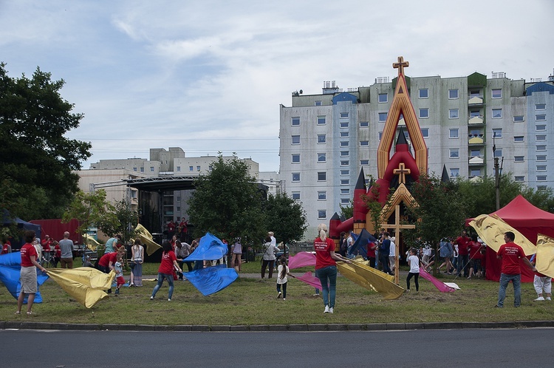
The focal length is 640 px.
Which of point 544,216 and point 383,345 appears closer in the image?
point 383,345

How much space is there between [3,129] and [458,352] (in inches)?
1337

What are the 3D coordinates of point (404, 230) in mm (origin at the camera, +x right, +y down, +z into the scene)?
(5609, 2032, 28172)

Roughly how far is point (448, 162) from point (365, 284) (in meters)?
68.1

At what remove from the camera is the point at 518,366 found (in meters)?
8.53

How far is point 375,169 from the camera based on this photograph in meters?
79.9

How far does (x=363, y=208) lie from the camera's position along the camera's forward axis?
39312mm

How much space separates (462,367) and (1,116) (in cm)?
3629

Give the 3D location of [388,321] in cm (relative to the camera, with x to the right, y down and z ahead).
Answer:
(222, 274, 1272)

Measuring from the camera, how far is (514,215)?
24344mm

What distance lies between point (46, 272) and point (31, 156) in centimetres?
2650

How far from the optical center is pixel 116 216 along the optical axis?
3105cm

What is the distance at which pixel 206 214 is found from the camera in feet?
80.3

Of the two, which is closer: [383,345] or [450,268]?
[383,345]

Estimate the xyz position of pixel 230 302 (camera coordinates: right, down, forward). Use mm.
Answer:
(-1197, 3074, 16594)

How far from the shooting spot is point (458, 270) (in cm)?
2694

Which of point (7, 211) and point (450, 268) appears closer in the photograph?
point (7, 211)

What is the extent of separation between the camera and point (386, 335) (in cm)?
1170

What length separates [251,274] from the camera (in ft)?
91.1

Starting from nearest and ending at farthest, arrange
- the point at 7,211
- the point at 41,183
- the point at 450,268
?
the point at 7,211, the point at 450,268, the point at 41,183

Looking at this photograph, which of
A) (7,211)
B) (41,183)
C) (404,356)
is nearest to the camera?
(404,356)

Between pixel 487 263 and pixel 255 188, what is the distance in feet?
31.1

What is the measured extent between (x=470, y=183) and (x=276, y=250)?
1660 inches
